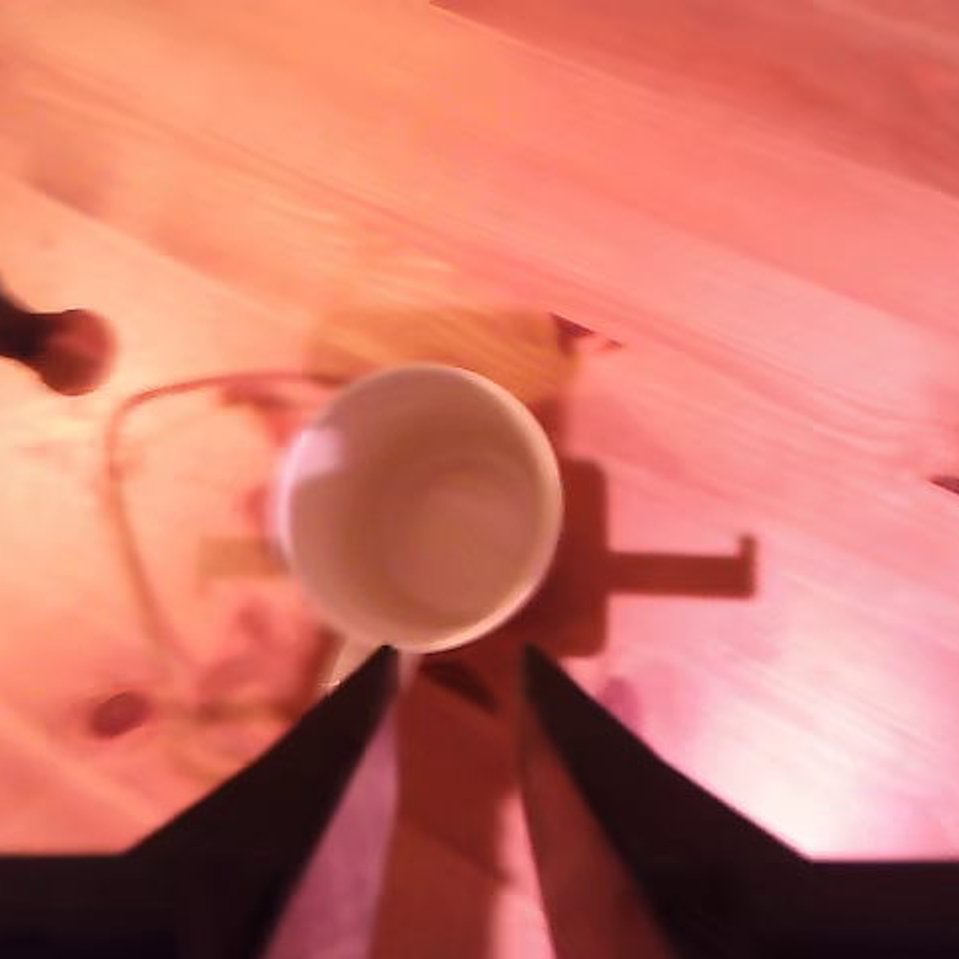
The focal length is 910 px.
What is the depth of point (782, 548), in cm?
31.0
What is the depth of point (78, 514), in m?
0.370
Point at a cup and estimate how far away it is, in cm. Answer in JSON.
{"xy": [418, 494], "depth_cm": 34.0}
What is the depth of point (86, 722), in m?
0.355
